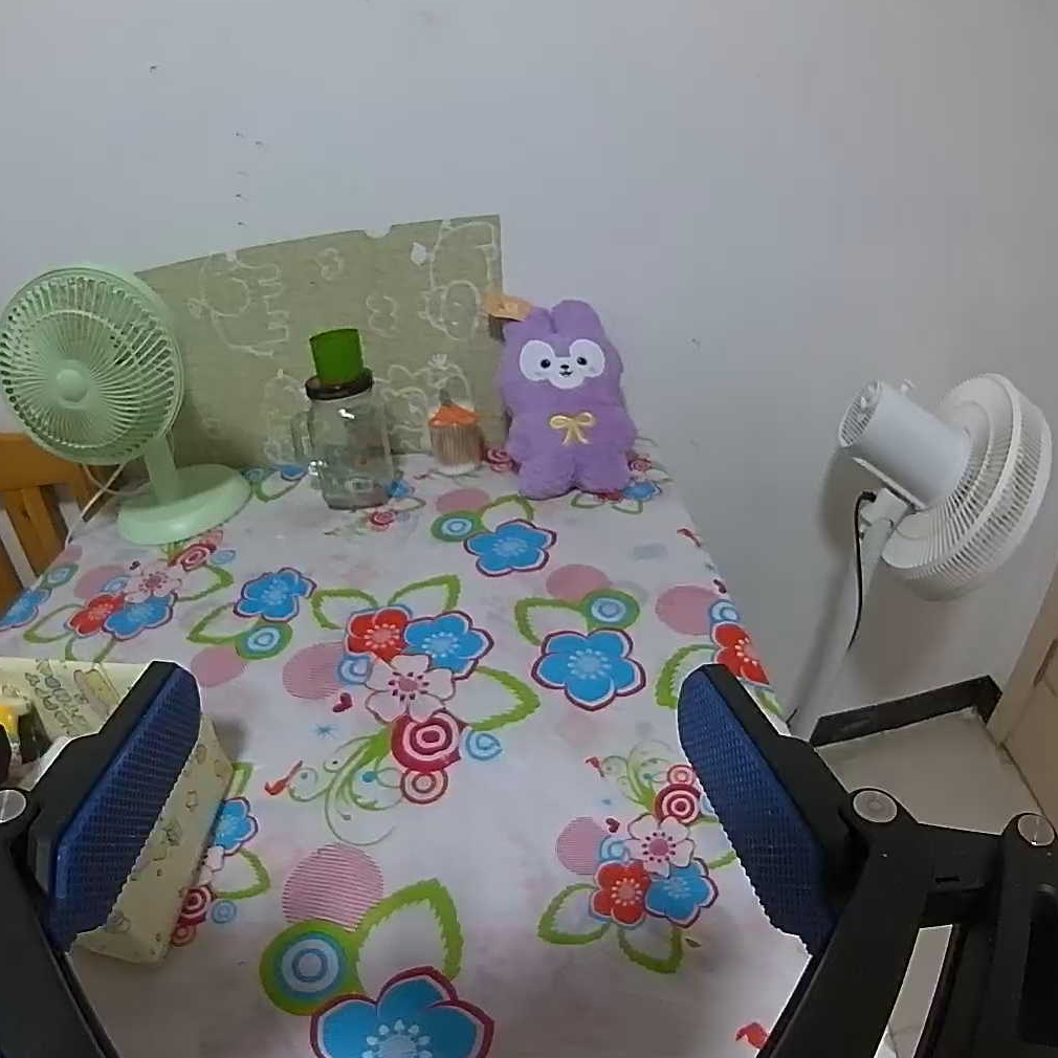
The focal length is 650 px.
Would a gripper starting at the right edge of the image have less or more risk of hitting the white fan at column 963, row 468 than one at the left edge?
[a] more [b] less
[a] more
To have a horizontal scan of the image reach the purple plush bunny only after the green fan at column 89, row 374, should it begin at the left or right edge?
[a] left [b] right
[a] left
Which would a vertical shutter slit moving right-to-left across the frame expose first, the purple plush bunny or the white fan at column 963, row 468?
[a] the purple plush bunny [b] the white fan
[b] the white fan
